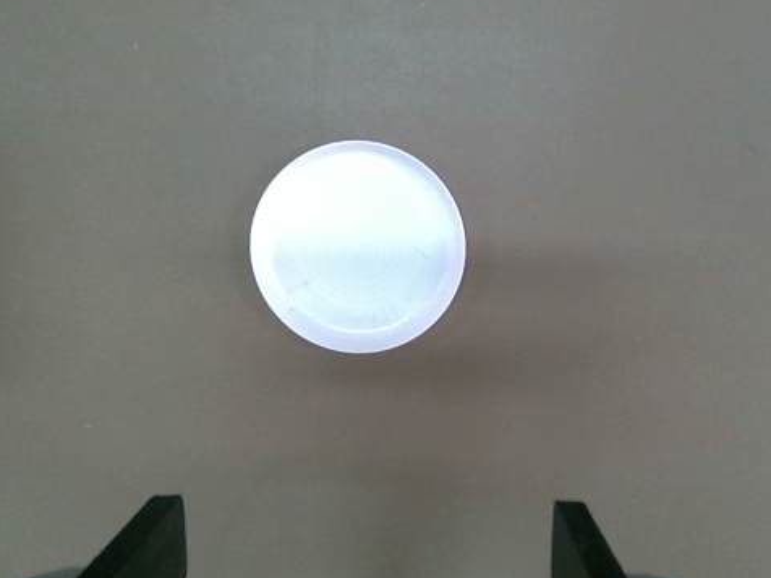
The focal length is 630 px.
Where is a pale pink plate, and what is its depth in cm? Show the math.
Position in the image: (358, 248)
Endpoints: (250, 247), (467, 247)
Size in pixels = 467 - 250 = 217 px
Actual size ≈ 18.7 cm
Depth = focal length * actual size / size in pixels = 630 * 18.7 / 217 = 54.3 cm
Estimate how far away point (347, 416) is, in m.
0.592
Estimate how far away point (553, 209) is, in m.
0.550
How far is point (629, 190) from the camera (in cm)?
54.7
